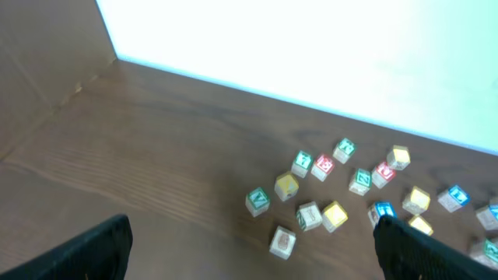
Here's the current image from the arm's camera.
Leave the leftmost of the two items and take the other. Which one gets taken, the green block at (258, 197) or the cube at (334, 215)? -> The cube
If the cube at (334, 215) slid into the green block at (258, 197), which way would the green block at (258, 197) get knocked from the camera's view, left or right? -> Left
